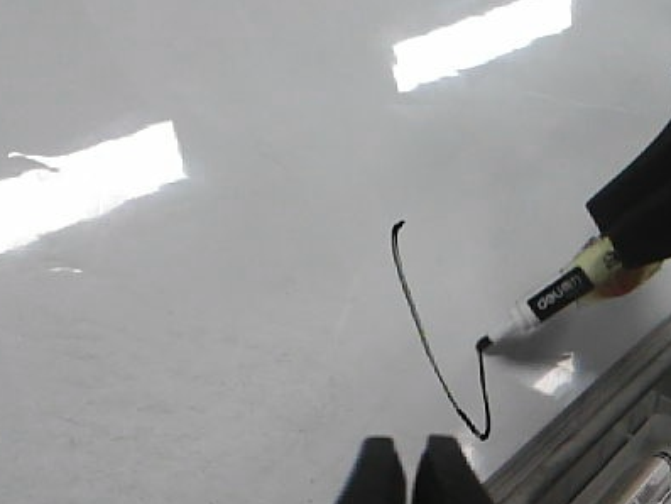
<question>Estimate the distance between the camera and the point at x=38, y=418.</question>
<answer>about 28.2 cm</answer>
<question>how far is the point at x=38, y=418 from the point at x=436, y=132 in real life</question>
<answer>about 22.5 cm</answer>
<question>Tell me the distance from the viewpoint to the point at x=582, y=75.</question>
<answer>about 48.4 cm</answer>
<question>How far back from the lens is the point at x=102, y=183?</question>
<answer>about 32.2 cm</answer>
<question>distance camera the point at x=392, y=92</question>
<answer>about 40.7 cm</answer>
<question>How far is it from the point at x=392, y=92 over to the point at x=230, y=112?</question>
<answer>about 8.9 cm</answer>
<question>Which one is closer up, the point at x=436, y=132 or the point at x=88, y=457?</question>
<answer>the point at x=88, y=457</answer>
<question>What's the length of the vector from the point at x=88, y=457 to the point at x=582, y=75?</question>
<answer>about 34.7 cm</answer>
